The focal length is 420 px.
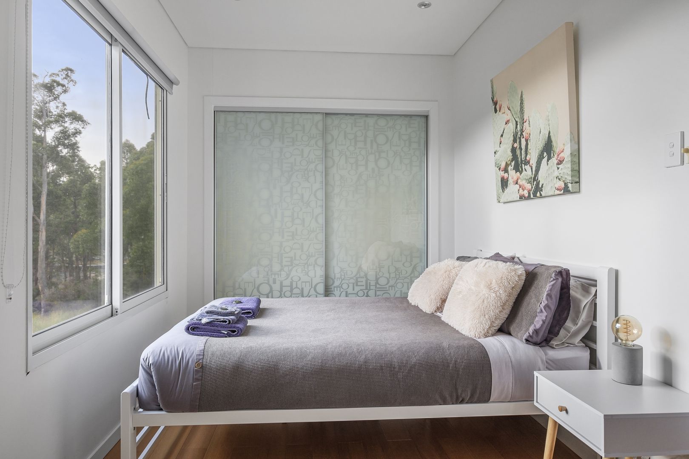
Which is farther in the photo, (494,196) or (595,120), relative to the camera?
(494,196)

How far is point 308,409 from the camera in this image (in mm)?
1879

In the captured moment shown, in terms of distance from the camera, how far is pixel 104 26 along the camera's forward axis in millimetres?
2227

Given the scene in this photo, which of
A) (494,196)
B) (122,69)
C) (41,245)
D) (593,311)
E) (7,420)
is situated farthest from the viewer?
(494,196)

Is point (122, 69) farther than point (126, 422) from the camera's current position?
Yes

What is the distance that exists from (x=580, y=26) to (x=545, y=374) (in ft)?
5.61

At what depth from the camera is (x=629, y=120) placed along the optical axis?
180cm

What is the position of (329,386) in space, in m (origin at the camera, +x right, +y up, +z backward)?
(-0.07, -0.71, -1.87)

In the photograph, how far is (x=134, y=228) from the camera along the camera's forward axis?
2654mm

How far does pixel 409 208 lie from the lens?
400 cm

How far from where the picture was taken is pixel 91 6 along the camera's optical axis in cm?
205

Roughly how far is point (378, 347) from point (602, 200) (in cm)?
126

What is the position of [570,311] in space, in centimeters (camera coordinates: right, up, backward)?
(112, -41, -207)

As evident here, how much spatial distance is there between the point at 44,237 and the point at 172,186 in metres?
1.65

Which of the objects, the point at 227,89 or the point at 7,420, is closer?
the point at 7,420

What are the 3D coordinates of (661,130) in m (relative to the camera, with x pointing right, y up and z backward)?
(1.24, 0.39, -1.63)

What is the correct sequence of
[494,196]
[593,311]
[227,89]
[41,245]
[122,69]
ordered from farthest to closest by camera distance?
[227,89] → [494,196] → [122,69] → [593,311] → [41,245]

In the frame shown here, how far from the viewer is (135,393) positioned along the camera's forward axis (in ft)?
6.02

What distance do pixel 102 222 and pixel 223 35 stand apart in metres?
2.04

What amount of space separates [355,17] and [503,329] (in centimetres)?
251

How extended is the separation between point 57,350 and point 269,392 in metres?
0.91

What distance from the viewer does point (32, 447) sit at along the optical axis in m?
1.59

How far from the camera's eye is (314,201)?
3.88 metres
